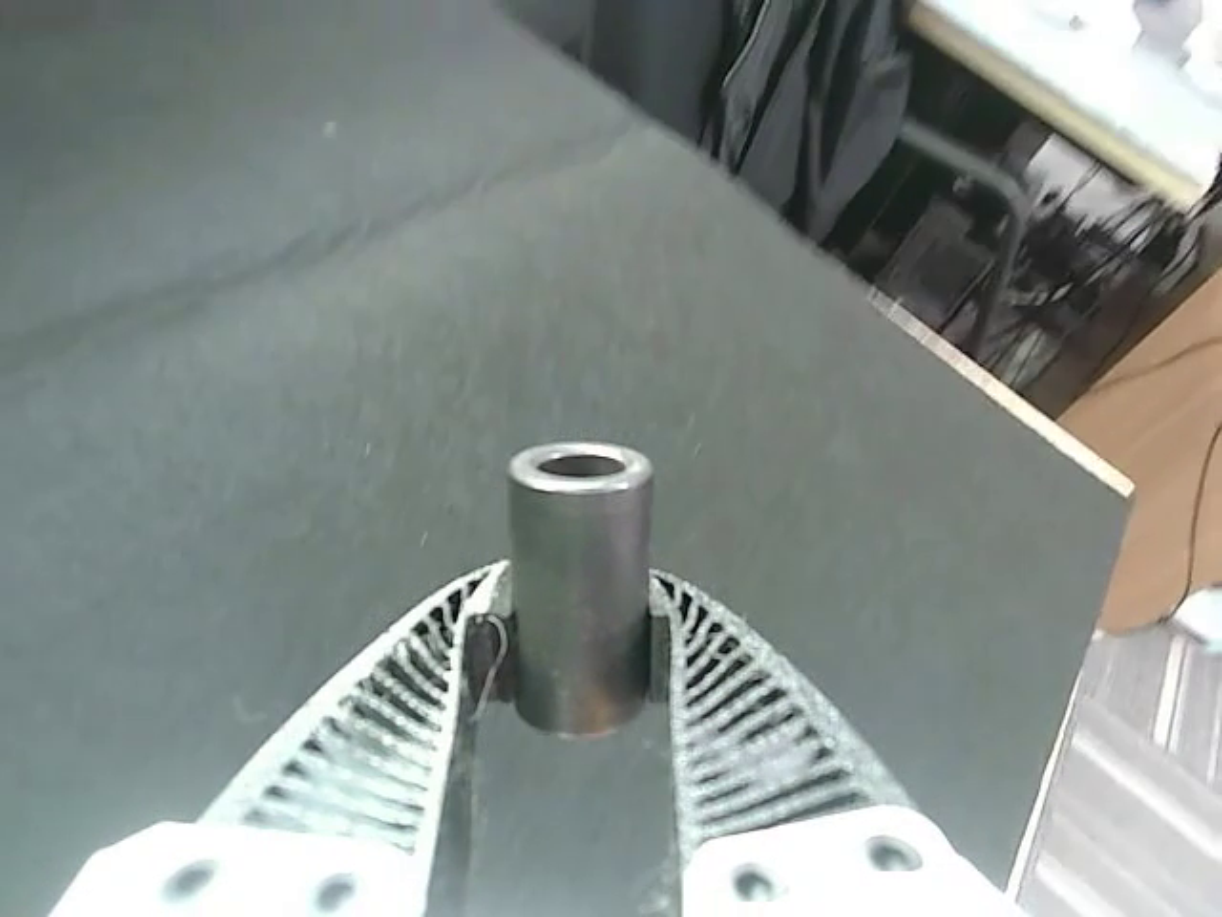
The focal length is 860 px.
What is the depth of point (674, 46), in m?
0.505
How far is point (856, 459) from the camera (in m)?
0.361
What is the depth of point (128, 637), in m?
0.212
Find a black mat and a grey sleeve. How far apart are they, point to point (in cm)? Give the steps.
Black mat: at (231, 383), depth ≈ 27.1 cm
Grey sleeve: at (577, 554), depth ≈ 11.6 cm
Difference across the image ≈ 11.7 cm
Depth difference = 27.1 - 11.6 = 15.5 cm
Total distance = sqrt(difference across the image^2 + depth difference^2) = sqrt(11.7^2 + 15.5^2) = 19.4 cm
